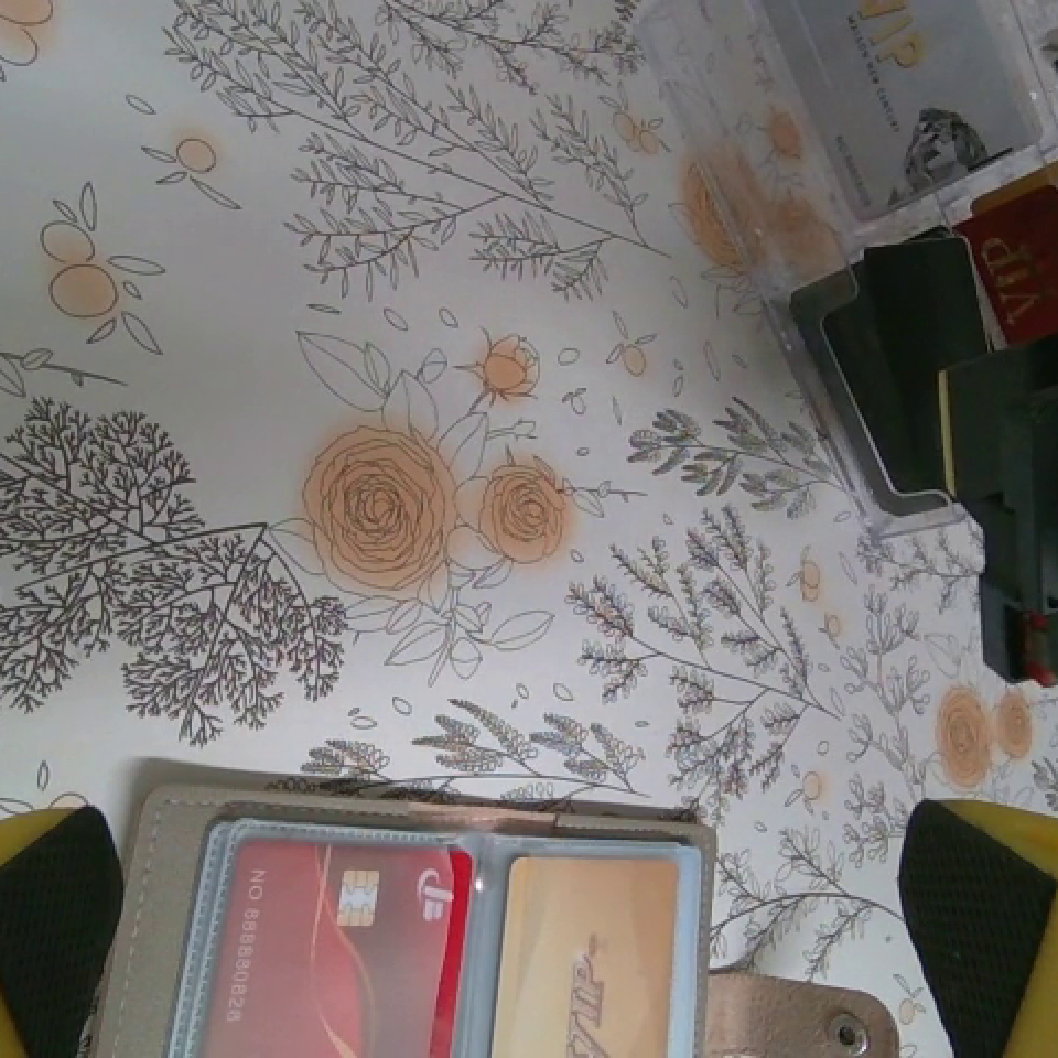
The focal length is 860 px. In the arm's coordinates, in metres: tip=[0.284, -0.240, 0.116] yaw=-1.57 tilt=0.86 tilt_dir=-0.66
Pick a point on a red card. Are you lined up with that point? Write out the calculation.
Red card: pixel (340, 948)
Where the gripper would land if it went straight down: (224, 781)
Gap right in the image: about 0.023 m
Gap up in the image: about -0.034 m
Image right, in the arm's axes = (cos(yaw), sin(yaw)) = (cos(-1.57), sin(-1.57)) = (0.001, -1.000)
Image up, in the arm's axes = (-sin(yaw), cos(yaw)) = (1.000, 0.001)
Move = gap right * image right + gap up * image up = 0.023 * (0.001, -1.000) + (-0.034) * (1.000, 0.001) = (-0.034, -0.023) m
Target = tip + move = (0.284, -0.240) + (-0.034, -0.023) = (0.250, -0.263) m
Length of the move = sqrt((-0.034)^2 + (-0.023)^2) = 0.041 m
Lined up (within 0.02 m)? 0.041 >= 0.02, so no
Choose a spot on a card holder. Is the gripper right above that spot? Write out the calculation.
Card holder: pixel (188, 827)
Where the gripper would land if it went straight down: (224, 781)
Gap right in the image: about -0.007 m
Gap up in the image: about -0.008 m
Image right, in the arm's axes = (cos(yaw), sin(yaw)) = (cos(-1.57), sin(-1.57)) = (0.001, -1.000)
Image up, in the arm's axes = (-sin(yaw), cos(yaw)) = (1.000, 0.001)
Move = gap right * image right + gap up * image up = -0.007 * (0.001, -1.000) + (-0.008) * (1.000, 0.001) = (-0.008, 0.007) m
Target = tip + move = (0.284, -0.240) + (-0.008, 0.007) = (0.276, -0.233) m
Length of the move = sqrt((-0.008)^2 + 0.007^2) = 0.011 m
Lined up (within 0.02 m)? 0.011 < 0.02, so yes
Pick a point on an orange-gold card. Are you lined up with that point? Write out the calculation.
Orange-gold card: pixel (583, 959)
Where the gripper would land if it went straight down: (224, 781)
Gap right in the image: about 0.087 m
Gap up in the image: about -0.047 m
Image right, in the arm's axes = (cos(yaw), sin(yaw)) = (cos(-1.57), sin(-1.57)) = (0.001, -1.000)
Image up, in the arm's axes = (-sin(yaw), cos(yaw)) = (1.000, 0.001)
Move = gap right * image right + gap up * image up = 0.087 * (0.001, -1.000) + (-0.047) * (1.000, 0.001) = (-0.047, -0.087) m
Target = tip + move = (0.284, -0.240) + (-0.047, -0.087) = (0.237, -0.327) m
Length of the move = sqrt((-0.047)^2 + (-0.087)^2) = 0.099 m
Lined up (within 0.02 m)? 0.099 >= 0.02, so no
